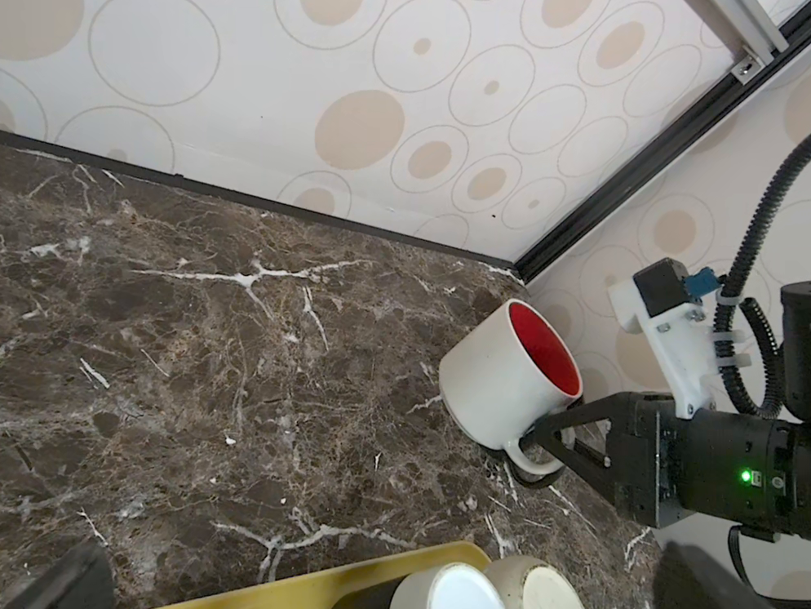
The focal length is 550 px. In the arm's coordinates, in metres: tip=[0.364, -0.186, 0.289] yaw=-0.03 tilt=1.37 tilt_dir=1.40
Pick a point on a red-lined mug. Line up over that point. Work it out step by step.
Red-lined mug: pixel (510, 380)
Where the gripper would land: below the picture
Error right in the picture ~ 0.199 m
Error up in the picture ~ 0.211 m
Picture right, in the arm's axes = (cos(yaw), sin(yaw)) = (cos(-0.03), sin(-0.03)) = (1.000, -0.030)
Picture up, in the arm's axes = (-sin(yaw), cos(yaw)) = (0.030, 1.000)
Move = error right * picture right + error up * picture up = 0.199 * (1.000, -0.030) + 0.211 * (0.030, 1.000) = (0.205, 0.205) m
Goal = tip + move = (0.364, -0.186) + (0.205, 0.205) = (0.569, 0.019) m
Distance to move = sqrt(0.205**2 + 0.205**2) = 0.290 m
Lined up to begin with (within 0.02 m)? 0.290 >= 0.02, so no
